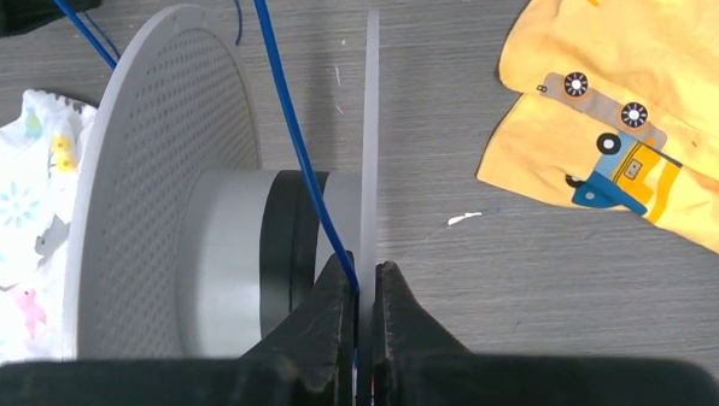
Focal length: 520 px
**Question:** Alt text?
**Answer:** Gripper over a grey surface with printed cloths

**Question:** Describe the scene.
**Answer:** A dark gripper reaches in from the bottom edge over a grey wood-grain surface, with a blue cord and a thin pale strip running up from it. On the left is a light grey object with a wide perforated disc and a cylindrical body with a black band, partly covering a white printed cloth. A yellow cloth printed with vehicles lies at the upper right.

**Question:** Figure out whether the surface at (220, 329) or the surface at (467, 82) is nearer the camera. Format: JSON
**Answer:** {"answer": "surface at (220, 329)"}

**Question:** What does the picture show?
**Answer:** It shows a gripper above a grey wood-grain surface, with a perforated grey object on the left, a white printed cloth behind it and a yellow cloth with vehicle prints on the right.

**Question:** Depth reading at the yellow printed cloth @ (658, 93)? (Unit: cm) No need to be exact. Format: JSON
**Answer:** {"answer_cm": 36}

